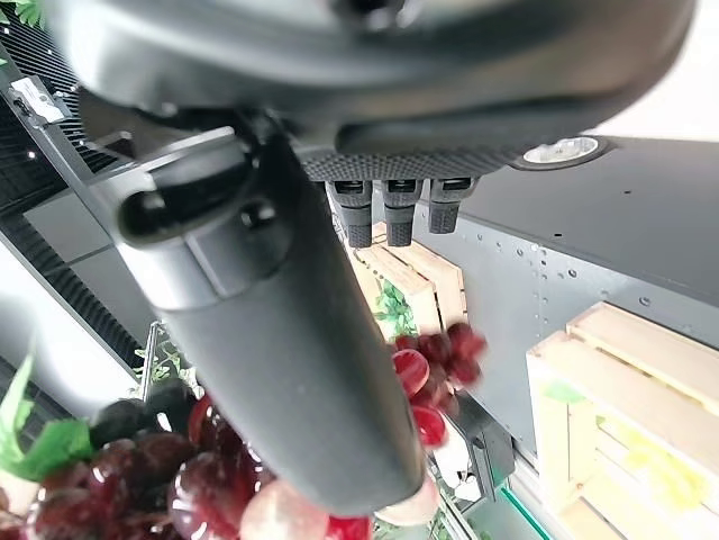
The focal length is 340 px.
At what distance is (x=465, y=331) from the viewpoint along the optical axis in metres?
0.172

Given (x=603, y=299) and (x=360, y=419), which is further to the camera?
(x=603, y=299)

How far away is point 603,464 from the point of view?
605 millimetres

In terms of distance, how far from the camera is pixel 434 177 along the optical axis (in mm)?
85

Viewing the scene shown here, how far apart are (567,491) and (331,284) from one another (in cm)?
76.5

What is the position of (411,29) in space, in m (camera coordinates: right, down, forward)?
(0.006, -0.029, 0.039)

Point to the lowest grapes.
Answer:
[202, 471]

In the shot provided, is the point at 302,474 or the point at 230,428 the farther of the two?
the point at 230,428

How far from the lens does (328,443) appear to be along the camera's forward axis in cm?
6.7

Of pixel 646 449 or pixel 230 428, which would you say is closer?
pixel 230 428

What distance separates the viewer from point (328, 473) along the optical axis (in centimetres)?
7.0

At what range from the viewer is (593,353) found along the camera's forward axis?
390mm

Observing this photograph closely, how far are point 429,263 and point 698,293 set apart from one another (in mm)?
468

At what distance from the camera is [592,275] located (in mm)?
438

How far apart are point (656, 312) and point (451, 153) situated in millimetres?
459

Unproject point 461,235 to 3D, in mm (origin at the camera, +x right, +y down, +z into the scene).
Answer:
(203, -86, 658)

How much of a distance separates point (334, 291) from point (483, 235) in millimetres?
588

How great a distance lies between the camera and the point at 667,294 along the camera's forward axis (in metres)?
0.364
